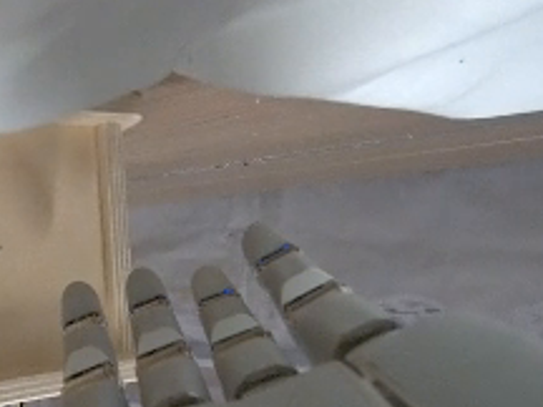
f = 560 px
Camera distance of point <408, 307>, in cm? 68.8 centimeters
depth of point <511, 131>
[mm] 481 millimeters
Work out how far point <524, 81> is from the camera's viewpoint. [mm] 247 millimeters
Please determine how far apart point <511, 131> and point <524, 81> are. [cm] 24.5 centimeters
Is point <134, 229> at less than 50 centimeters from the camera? No
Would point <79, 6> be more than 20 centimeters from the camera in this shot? No
